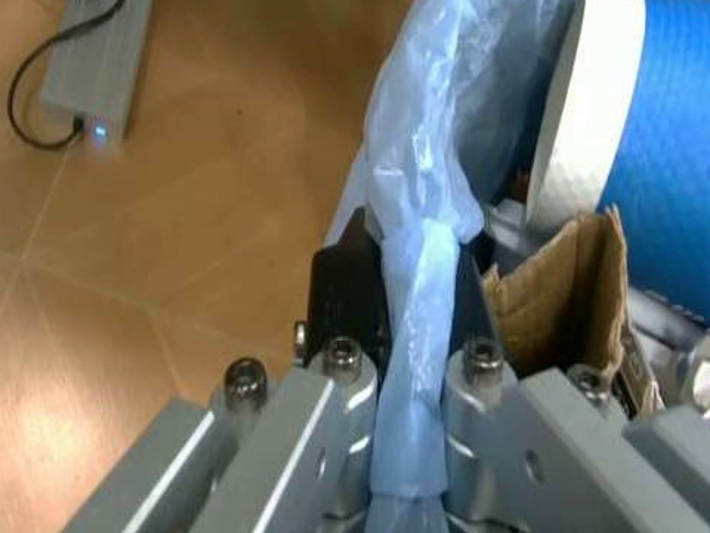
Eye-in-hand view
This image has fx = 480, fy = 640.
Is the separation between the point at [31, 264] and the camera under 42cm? No.
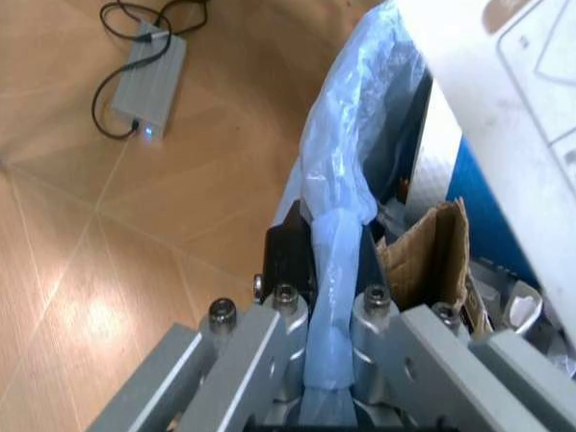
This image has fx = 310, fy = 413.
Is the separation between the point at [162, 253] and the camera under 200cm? Yes.
